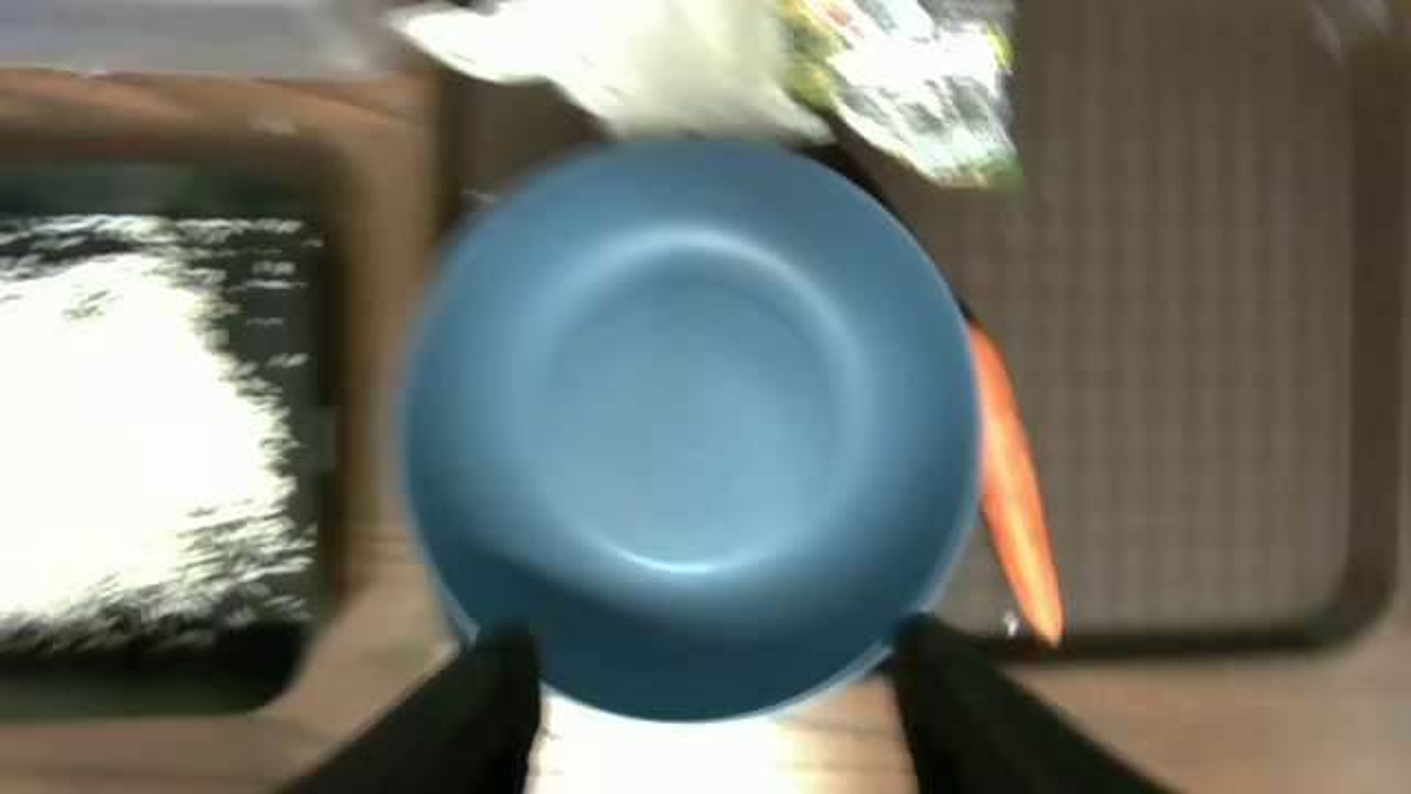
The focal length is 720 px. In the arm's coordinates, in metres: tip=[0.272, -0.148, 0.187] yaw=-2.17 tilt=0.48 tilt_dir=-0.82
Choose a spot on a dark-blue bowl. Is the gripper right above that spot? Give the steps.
Dark-blue bowl: pixel (688, 431)
Where the gripper would land: (654, 487)
Error right in the picture ≈ 0.014 m
Error up in the picture ≈ 0.023 m
Picture right, in the arm's axes = (cos(yaw), sin(yaw)) = (cos(-2.17), sin(-2.17)) = (-0.564, -0.826)
Picture up, in the arm's axes = (-sin(yaw), cos(yaw)) = (0.826, -0.564)
Move = error right × picture right + error up × picture up = 0.014 × (-0.564, -0.826) + 0.023 × (0.826, -0.564) = (0.011, -0.025) m
Goal = tip + move = (0.272, -0.148) + (0.011, -0.025) = (0.283, -0.173) m
Length of the move = √(0.011² + (-0.025)²) = 0.027 m
Lined up (within 0.02 m)? 0.027 ≥ 0.02, so no
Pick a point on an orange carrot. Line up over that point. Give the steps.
Orange carrot: pixel (1010, 499)
Where the gripper would land: (654, 487)
Error right in the picture ≈ 0.140 m
Error up in the picture ≈ -0.004 m
Picture right, in the arm's axes = (cos(yaw), sin(yaw)) = (cos(-2.17), sin(-2.17)) = (-0.564, -0.826)
Picture up, in the arm's axes = (-sin(yaw), cos(yaw)) = (0.826, -0.564)
Move = error right × picture right + error up × picture up = 0.140 × (-0.564, -0.826) + (-0.004) × (0.826, -0.564) = (-0.082, -0.113) m
Goal = tip + move = (0.272, -0.148) + (-0.082, -0.113) = (0.190, -0.261) m
Length of the move = √((-0.082)² + (-0.113)²) = 0.140 m
Already lined up (within 0.02 m)? 0.140 ≥ 0.02, so no
